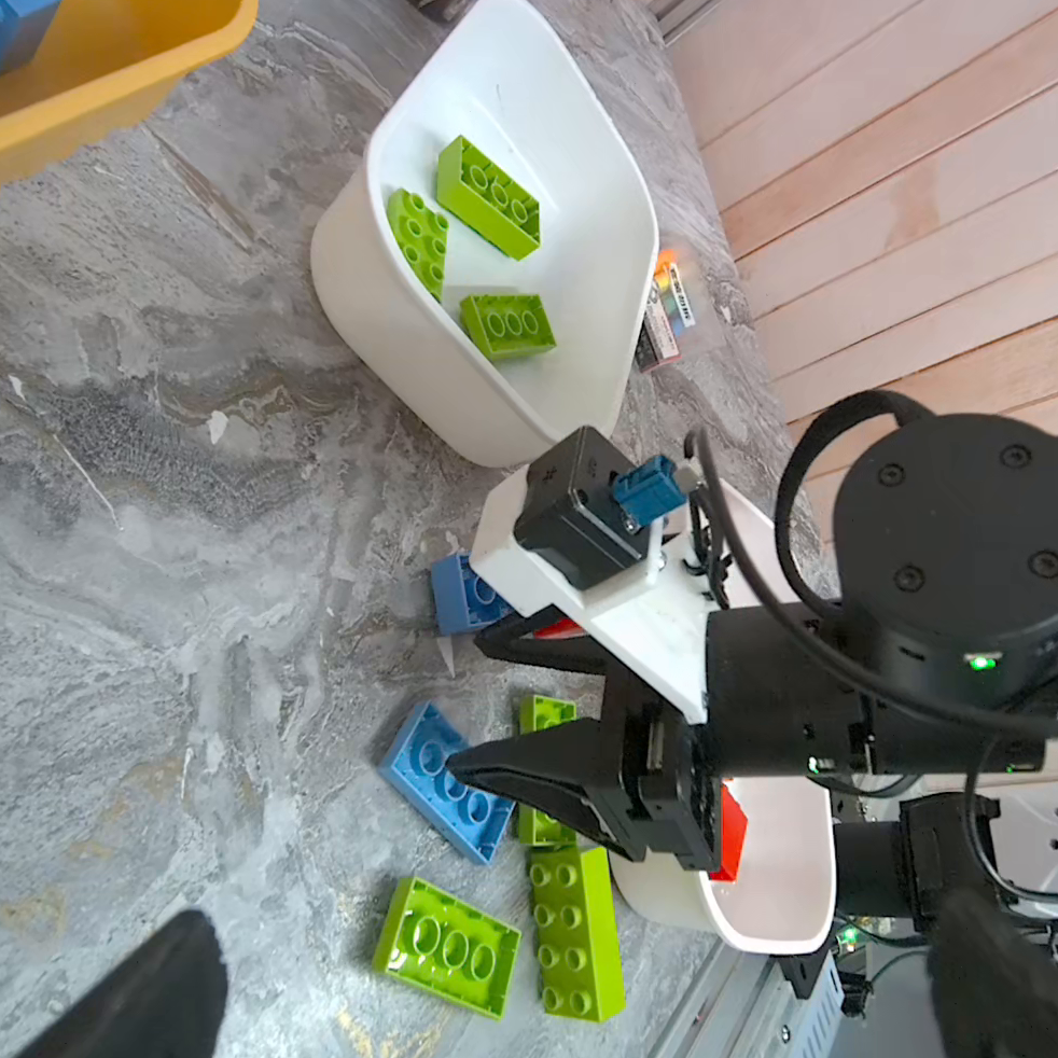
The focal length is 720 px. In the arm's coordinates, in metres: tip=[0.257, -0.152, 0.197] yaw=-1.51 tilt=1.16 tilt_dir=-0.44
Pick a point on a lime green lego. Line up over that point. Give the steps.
Lime green lego: pixel (448, 949)
Spot straight below the gripper: (76, 936)
Offset right in the image: about 0.134 m
Offset up in the image: about -0.006 m
Image right, in the arm's axes = (cos(yaw), sin(yaw)) = (cos(-1.51), sin(-1.51)) = (0.061, -0.998)
Image up, in the arm's axes = (-sin(yaw), cos(yaw)) = (0.998, 0.061)
Move = offset right * image right + offset up * image up = 0.134 * (0.061, -0.998) + (-0.006) * (0.998, 0.061) = (0.002, -0.134) m
Goal = tip + move = (0.257, -0.152) + (0.002, -0.134) = (0.259, -0.286) m
Distance to move = sqrt(0.002^2 + (-0.134)^2) = 0.134 m
Lined up to begin with (within 0.02 m)? 0.134 >= 0.02, so no
